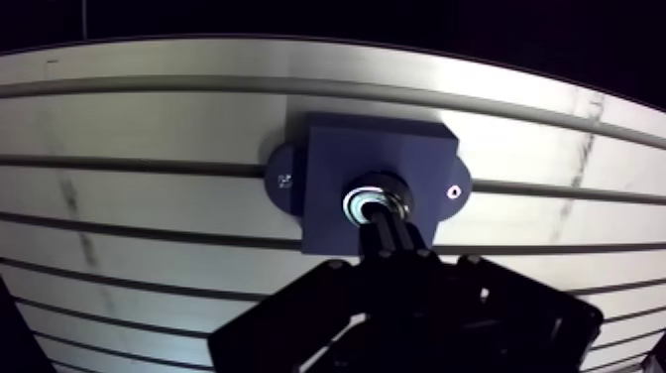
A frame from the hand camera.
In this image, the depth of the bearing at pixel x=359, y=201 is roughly 7.3 inches.
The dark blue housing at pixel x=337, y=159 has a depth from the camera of 7.2 inches.
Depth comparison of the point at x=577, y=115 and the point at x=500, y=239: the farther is the point at x=500, y=239.
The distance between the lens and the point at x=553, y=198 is 8.9 inches.
